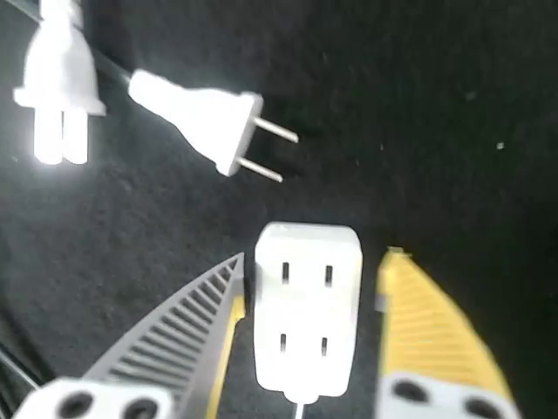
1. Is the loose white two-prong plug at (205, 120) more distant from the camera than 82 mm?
yes
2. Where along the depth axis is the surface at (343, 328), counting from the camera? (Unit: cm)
11.4 cm
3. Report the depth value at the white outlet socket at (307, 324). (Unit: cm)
11.2 cm
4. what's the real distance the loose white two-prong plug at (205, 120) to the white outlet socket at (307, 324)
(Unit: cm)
6.5 cm
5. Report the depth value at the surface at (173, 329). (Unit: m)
0.094 m
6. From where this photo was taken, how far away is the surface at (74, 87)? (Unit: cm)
11.7 cm
